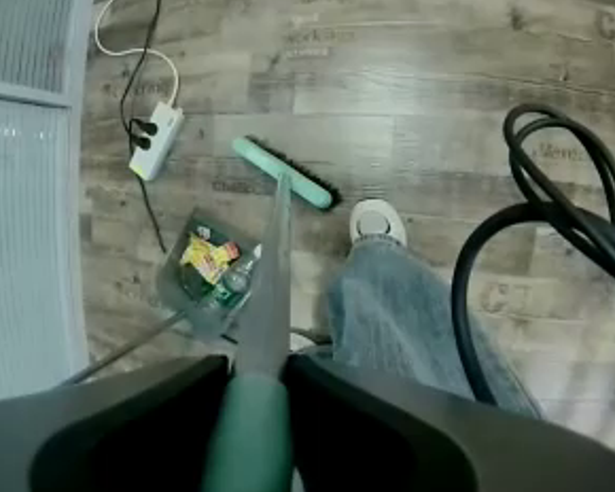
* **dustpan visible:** 1
